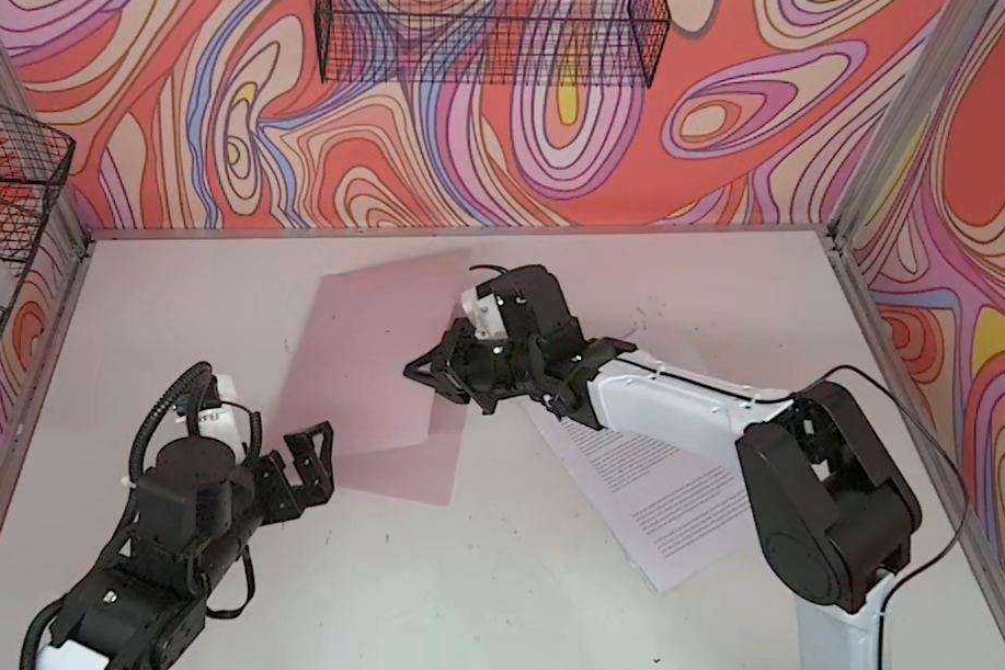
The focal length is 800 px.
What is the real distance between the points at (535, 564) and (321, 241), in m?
0.610
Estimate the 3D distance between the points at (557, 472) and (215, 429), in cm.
44.8
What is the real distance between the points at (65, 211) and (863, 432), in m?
1.090
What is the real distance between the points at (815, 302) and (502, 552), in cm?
61.0
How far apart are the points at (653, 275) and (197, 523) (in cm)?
84.7
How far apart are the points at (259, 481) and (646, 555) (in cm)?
46.5
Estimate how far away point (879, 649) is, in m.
0.587
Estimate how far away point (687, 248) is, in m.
1.266
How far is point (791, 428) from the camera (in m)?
0.573
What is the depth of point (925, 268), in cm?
108.9
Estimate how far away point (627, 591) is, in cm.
88.2
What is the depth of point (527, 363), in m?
0.772
